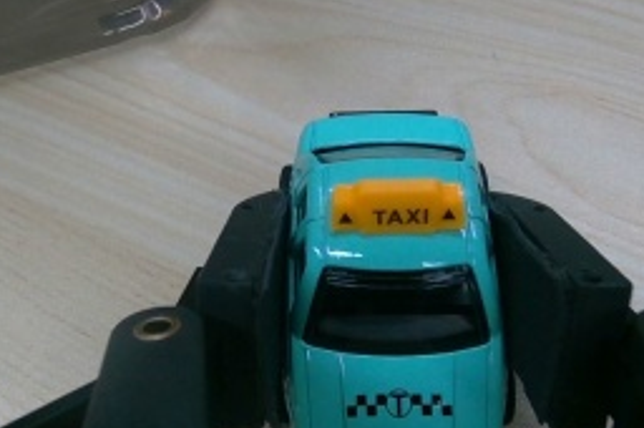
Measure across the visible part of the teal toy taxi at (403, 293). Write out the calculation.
Real span ≈ 2.9 cm
Edge pixels: (286, 295), (495, 293)
Span in pixels = √((495 − 286)² + (295 − 293)²) = 209 px
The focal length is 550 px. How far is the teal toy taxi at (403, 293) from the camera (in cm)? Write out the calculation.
Depth = focal length × real span ÷ span in pixels = 550 × 2.9 ÷ 209 = 7.6 cm
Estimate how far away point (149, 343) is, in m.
0.063
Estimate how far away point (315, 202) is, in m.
0.081
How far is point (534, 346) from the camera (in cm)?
7.6
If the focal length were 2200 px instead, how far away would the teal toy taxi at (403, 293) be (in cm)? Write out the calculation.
Depth = focal length × real span ÷ span in pixels = 2200 × 2.9 ÷ 209 = 30.5 cm
